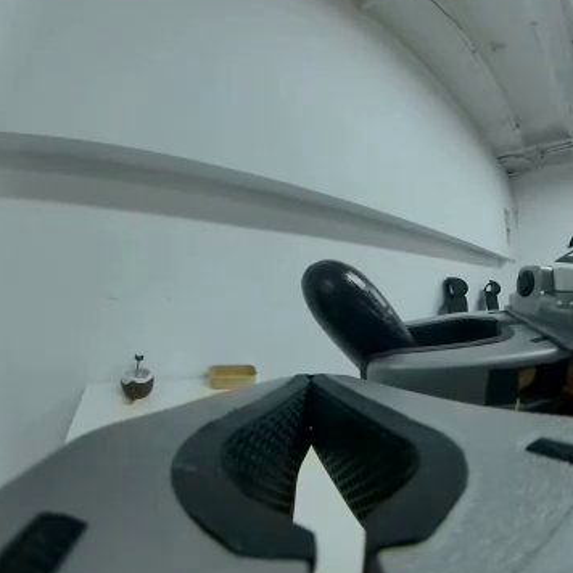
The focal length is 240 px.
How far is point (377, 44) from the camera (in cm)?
149.3
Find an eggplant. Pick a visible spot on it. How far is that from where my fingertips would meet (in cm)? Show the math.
Where the fingertips would meet: at (321, 367), depth ≈ 11.0 cm
Eggplant: at (348, 306), depth ≈ 13.1 cm
Forward = object depth − fingertip depth = 13.1 − 11.0 = 2.1 cm
Right of the fingertips ≈ 1.6 cm
Down from the fingertips ≈ -2.5 cm
Distance = √(forward² + right² + down²) = √(2.1² + 1.6² + (-2.5)²) = 3.6 cm
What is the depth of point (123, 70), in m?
0.592
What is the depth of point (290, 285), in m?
1.100
